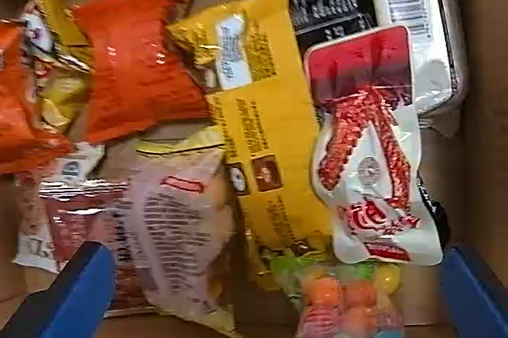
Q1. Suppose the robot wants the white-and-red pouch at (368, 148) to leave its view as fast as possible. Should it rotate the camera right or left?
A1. left

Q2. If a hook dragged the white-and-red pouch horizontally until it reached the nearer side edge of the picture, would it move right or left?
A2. right

